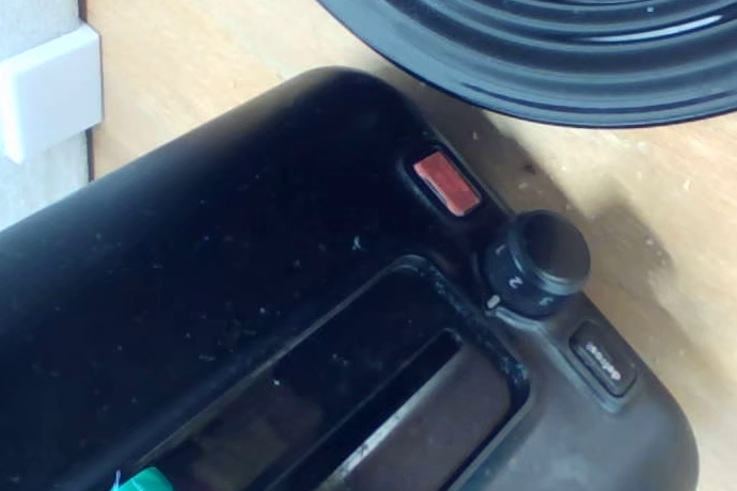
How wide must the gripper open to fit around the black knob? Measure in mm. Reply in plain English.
I'd say 31 millimeters.
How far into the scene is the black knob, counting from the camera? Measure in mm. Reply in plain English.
I'd say 267 millimeters.
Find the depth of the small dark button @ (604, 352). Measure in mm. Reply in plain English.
I'd estimate 289 millimeters.
